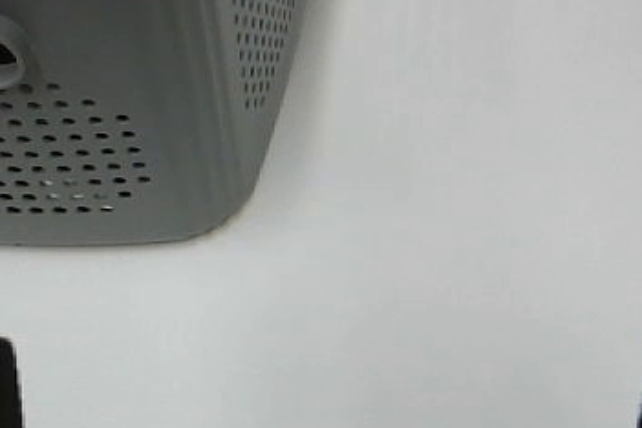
**Question:** From the wrist camera view, how far is the grey perforated basket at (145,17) from the fingertips?
**Answer:** Approx. 21.3 centimetres

